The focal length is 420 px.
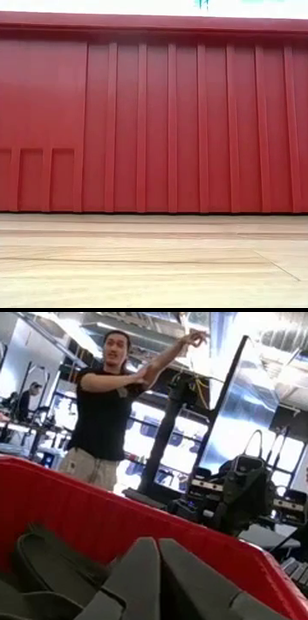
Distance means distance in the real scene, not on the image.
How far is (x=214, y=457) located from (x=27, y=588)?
2.864 ft

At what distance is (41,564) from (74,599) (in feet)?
0.192

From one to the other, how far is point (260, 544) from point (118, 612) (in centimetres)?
122.8

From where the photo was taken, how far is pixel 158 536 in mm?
634

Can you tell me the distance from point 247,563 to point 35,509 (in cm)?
33.4

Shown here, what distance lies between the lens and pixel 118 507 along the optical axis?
0.642m

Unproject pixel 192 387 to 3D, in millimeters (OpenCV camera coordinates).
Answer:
(119, -250, 1353)

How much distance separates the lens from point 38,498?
2.134ft

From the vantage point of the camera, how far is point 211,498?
0.672 m

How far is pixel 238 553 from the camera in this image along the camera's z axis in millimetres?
610

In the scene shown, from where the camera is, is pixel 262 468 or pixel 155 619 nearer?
pixel 155 619

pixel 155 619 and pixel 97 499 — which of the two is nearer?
pixel 155 619

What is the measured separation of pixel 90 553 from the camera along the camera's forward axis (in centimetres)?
64.1

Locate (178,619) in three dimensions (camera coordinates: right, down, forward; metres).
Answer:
(0.005, 0.031, 0.084)

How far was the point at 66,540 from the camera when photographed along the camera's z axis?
2.111 feet

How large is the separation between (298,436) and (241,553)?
5.444 metres

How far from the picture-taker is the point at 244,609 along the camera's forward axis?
0.068 m

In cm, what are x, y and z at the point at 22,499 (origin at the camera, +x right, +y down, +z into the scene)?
(-21.3, 5.4, 65.0)

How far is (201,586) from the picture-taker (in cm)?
7.7

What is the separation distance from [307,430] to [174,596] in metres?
5.994
